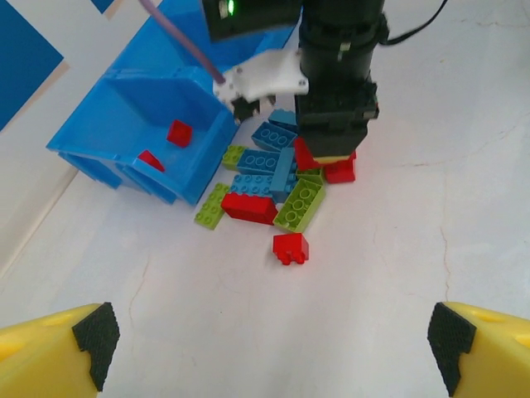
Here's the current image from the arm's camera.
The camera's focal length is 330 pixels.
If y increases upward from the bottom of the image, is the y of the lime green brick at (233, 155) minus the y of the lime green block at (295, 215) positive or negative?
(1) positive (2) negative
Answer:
1
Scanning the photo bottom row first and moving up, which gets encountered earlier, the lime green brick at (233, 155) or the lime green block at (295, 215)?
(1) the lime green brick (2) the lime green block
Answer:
2
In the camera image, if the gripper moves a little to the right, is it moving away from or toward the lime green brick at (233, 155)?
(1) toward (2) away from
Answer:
2
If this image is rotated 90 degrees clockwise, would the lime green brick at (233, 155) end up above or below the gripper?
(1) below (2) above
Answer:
2
